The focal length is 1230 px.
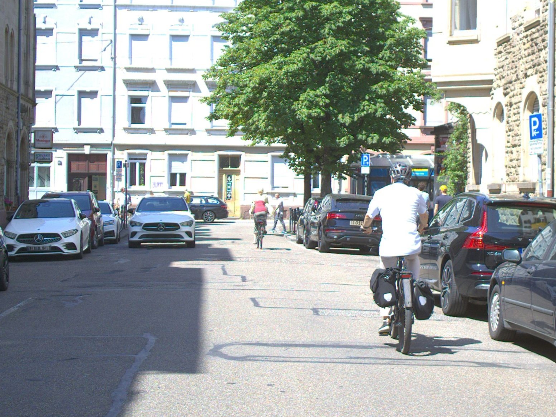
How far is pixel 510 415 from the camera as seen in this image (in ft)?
28.5

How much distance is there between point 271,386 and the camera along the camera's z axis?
9557mm

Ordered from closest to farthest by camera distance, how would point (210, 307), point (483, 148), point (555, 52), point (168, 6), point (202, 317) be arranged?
point (202, 317), point (210, 307), point (555, 52), point (483, 148), point (168, 6)

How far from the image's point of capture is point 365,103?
42989 millimetres

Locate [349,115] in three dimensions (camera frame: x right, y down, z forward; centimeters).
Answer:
(252, -327, 4328)

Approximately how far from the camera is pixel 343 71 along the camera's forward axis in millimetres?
43625

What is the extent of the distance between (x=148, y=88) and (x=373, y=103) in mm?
30924

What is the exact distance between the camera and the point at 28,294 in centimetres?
1858

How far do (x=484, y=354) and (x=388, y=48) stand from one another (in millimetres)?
33148

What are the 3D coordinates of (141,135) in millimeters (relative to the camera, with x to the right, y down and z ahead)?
(-7982, -4262, 71285)

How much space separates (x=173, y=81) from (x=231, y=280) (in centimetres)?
5115

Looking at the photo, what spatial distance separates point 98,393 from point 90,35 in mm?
63676

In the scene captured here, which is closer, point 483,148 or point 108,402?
point 108,402

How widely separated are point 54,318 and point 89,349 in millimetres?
3190

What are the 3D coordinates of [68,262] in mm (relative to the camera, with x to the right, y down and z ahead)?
(-4561, 1177, 26660)

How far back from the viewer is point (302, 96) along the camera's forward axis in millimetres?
42830

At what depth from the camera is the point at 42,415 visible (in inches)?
325

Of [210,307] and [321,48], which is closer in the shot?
[210,307]

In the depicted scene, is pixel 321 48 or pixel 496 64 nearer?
pixel 496 64

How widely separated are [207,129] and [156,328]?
58.3 metres

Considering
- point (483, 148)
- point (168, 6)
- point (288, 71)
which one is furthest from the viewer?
point (168, 6)

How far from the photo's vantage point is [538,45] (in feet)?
93.5

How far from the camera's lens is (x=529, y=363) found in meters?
11.5
